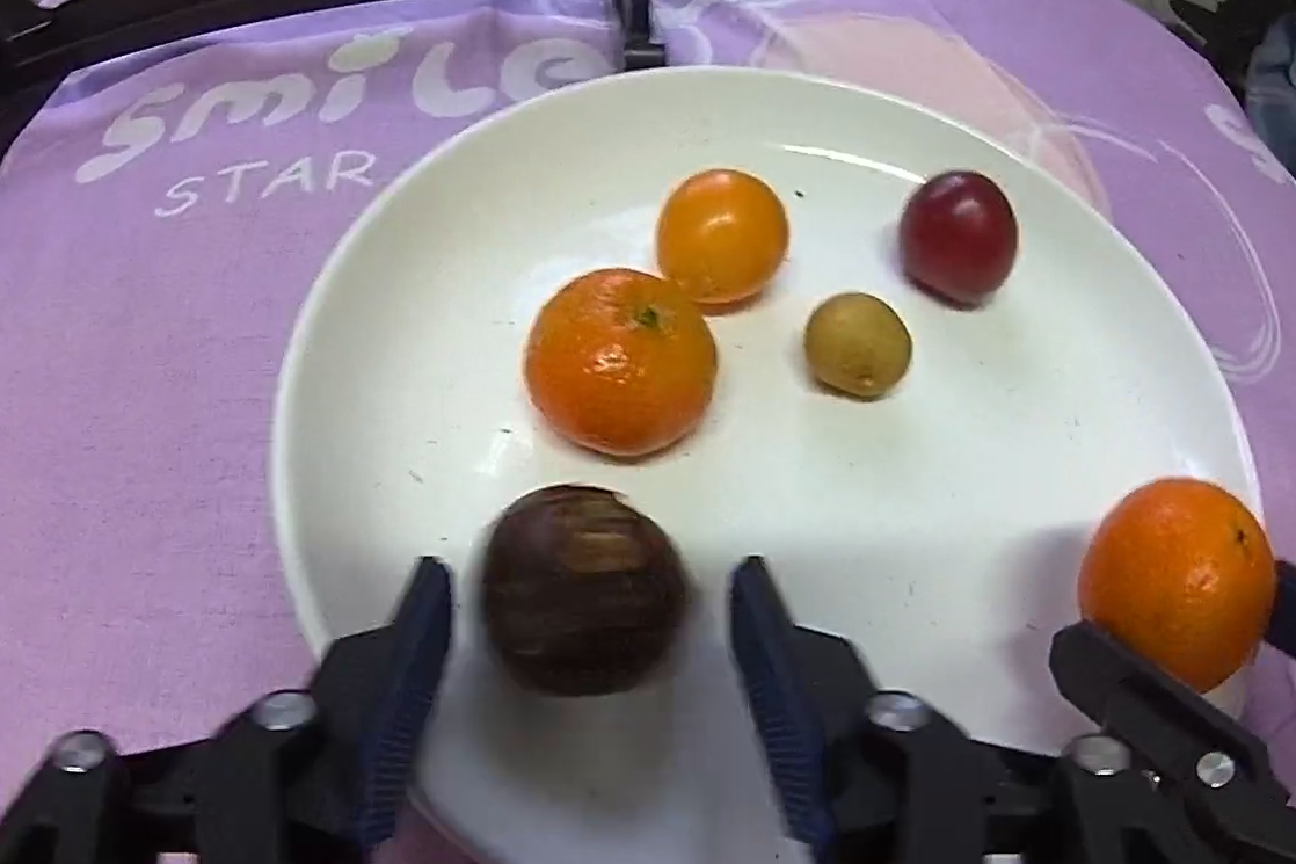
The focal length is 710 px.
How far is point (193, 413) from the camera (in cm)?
17.7
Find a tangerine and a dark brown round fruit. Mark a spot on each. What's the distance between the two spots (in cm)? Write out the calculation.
Tangerine: at (624, 363), depth ~ 14.8 cm
Dark brown round fruit: at (583, 589), depth ~ 12.0 cm
Difference across the image ~ 4.1 cm
Depth difference = 14.8 - 12.0 = 2.8 cm
Straight-line distance = sqrt(difference across the image**2 + depth difference**2) = sqrt(4.1**2 + 2.8**2) = 5.0 cm
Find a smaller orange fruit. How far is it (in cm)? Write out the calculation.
Pixel: (722, 236)
Edge pixels: (670, 193), (772, 279)
Apparent span = sqrt((772 - 670)**2 + (279 - 193)**2) = 133 px
True span ~ 3.5 cm
Depth = focal length * true span / apparent span = 710 * 3.5 / 133 = 18.7 cm
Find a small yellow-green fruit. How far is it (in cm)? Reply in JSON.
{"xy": [858, 346], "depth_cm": 16.4}
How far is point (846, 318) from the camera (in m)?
0.165
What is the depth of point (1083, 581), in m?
0.110
